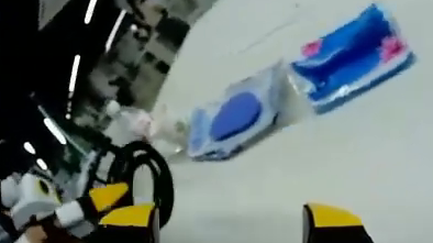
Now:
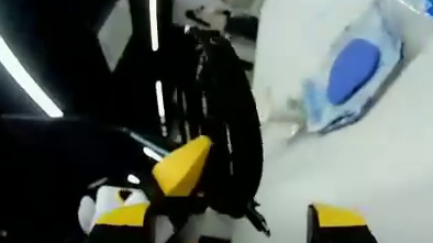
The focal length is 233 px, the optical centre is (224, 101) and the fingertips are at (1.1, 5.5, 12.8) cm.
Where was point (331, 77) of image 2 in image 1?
[218, 115]
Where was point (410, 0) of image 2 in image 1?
[298, 80]
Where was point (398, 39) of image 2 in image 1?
[275, 108]
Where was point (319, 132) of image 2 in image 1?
[195, 158]
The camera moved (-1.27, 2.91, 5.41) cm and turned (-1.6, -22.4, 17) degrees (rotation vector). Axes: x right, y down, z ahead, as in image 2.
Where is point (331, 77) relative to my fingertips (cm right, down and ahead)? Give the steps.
Same point in image 1: (218, 115)
Lens distortion: too large to triangulate
Depth by eye ≈ 32.0 cm
Right of the camera ≈ 15.8 cm
Down from the camera ≈ -3.6 cm
Offset = (right, down, depth) − fingertips = (15.8, -3.6, 32.0) − (1.1, 5.5, 12.8) = (14.7, -9.1, 19.2) cm
Between the fingers? no
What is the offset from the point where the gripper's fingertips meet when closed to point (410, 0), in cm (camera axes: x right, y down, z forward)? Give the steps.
Same point in image 1: (298, 80)
Lens distortion: too large to triangulate
Depth by eye ≈ 15.4 cm
Right of the camera ≈ 17.8 cm
Down from the camera ≈ -9.7 cm
Offset = (right, down, depth) − fingertips = (17.8, -9.7, 15.4) − (1.1, 5.5, 12.8) = (16.7, -15.2, 2.6) cm
Between the fingers? no
